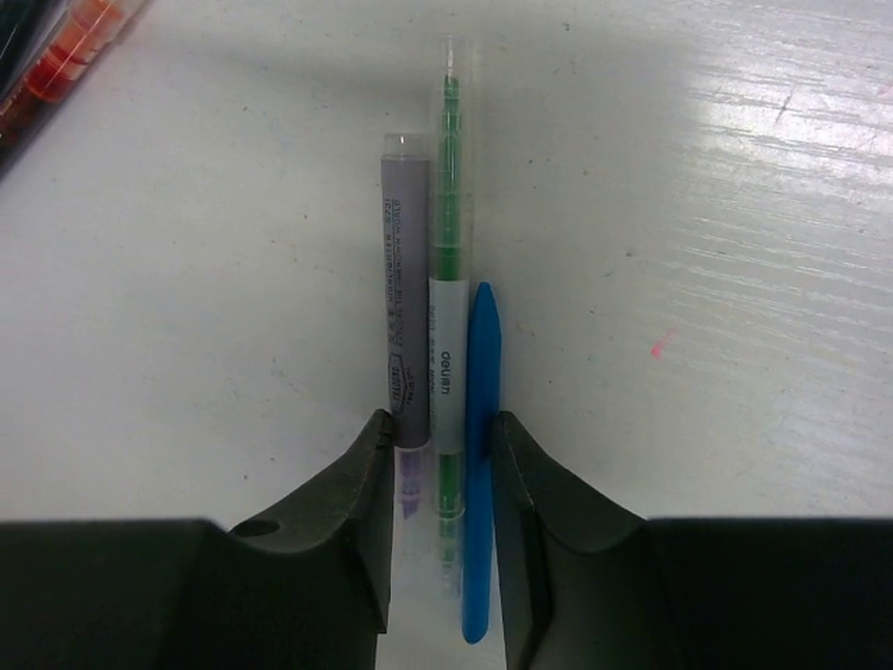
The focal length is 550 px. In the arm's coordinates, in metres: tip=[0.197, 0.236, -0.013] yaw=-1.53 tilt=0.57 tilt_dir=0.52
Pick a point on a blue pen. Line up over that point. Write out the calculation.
Blue pen: pixel (484, 335)
Where the gripper would land: (445, 424)
Gap right in the picture ≈ 0.011 m
Gap up in the picture ≈ 0.027 m
Picture right, in the arm's axes = (cos(yaw), sin(yaw)) = (cos(-1.53), sin(-1.53)) = (0.041, -0.999)
Picture up, in the arm's axes = (-sin(yaw), cos(yaw)) = (0.999, 0.041)
Move = gap right · picture right + gap up · picture up = 0.011 · (0.041, -0.999) + 0.027 · (0.999, 0.041) = (0.027, -0.010) m
Goal = tip + move = (0.197, 0.236) + (0.027, -0.010) = (0.224, 0.226) m
Length of the move = √(0.027² + (-0.010)²) = 0.029 m
Lined up to begin with (within 0.02 m)? 0.029 ≥ 0.02, so no
